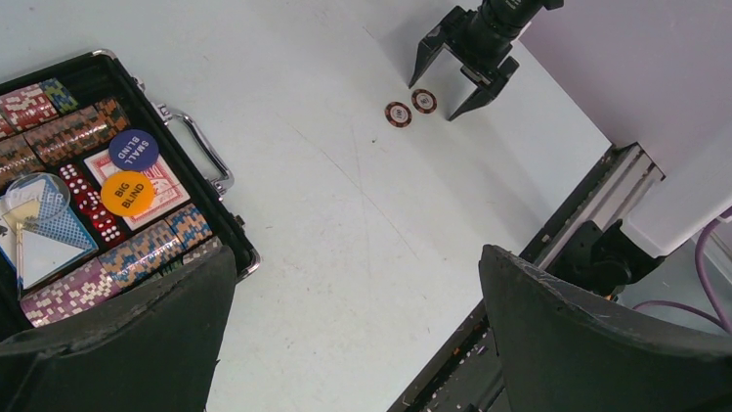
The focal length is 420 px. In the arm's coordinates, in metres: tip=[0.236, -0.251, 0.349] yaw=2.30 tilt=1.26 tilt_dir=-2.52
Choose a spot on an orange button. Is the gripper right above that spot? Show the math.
Orange button: pixel (126, 192)
Going straight down, the gripper lands at: (262, 327)
Offset right in the image ≈ -0.149 m
Offset up in the image ≈ 0.128 m
Image right, in the arm's axes = (cos(yaw), sin(yaw)) = (cos(2.30), sin(2.30)) = (-0.666, 0.746)
Image up, in the arm's axes = (-sin(yaw), cos(yaw)) = (-0.746, -0.666)
Move = offset right * image right + offset up * image up = -0.149 * (-0.666, 0.746) + 0.128 * (-0.746, -0.666) = (0.004, -0.196) m
Target = tip + move = (0.236, -0.251) + (0.004, -0.196) = (0.240, -0.447) m
Distance to move = sqrt(0.004^2 + (-0.196)^2) = 0.196 m
Lined up (within 0.02 m)? 0.196 >= 0.02, so no
